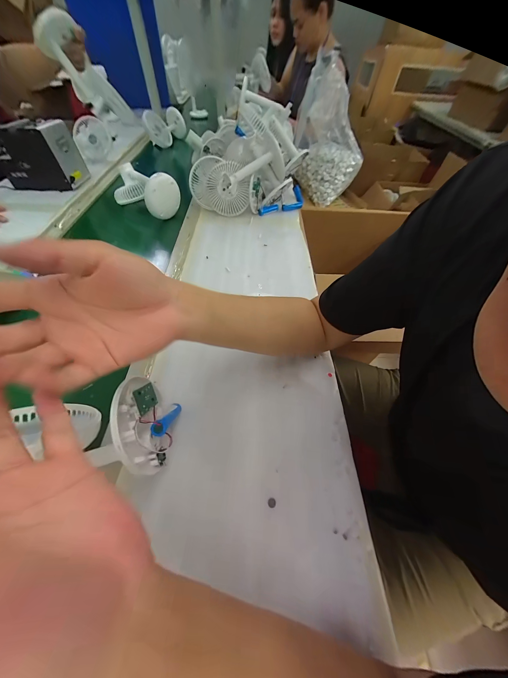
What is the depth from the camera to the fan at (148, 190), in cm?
63.0
